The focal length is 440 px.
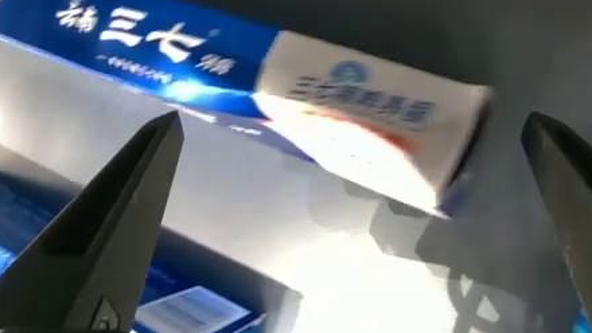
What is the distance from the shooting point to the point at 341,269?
20.1 cm

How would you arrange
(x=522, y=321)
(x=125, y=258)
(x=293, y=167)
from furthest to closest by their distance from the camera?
(x=293, y=167)
(x=522, y=321)
(x=125, y=258)

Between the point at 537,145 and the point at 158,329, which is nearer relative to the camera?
the point at 537,145

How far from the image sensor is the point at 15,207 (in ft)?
0.875

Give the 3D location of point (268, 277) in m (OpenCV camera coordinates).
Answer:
(-0.013, 0.053, 0.218)

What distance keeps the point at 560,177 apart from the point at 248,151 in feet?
0.502

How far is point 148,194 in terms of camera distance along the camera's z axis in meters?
0.105

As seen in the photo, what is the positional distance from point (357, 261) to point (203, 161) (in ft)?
0.319

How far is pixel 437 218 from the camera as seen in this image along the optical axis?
7.16 inches

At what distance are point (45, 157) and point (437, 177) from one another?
258 millimetres

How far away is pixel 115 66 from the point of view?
200mm

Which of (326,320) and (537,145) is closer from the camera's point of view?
(537,145)

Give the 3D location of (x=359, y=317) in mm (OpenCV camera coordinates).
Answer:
(27, 66, 196)

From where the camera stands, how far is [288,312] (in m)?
0.211

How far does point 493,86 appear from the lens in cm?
18.2

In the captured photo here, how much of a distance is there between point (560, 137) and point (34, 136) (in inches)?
12.22

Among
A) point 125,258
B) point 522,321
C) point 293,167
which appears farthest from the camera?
point 293,167

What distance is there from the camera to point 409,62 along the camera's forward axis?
19.8 cm

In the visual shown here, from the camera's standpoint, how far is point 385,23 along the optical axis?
0.672 feet

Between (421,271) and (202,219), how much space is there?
0.115 metres

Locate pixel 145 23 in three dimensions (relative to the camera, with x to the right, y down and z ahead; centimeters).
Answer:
(-6.8, -6.4, 20.0)

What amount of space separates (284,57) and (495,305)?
12.6 centimetres
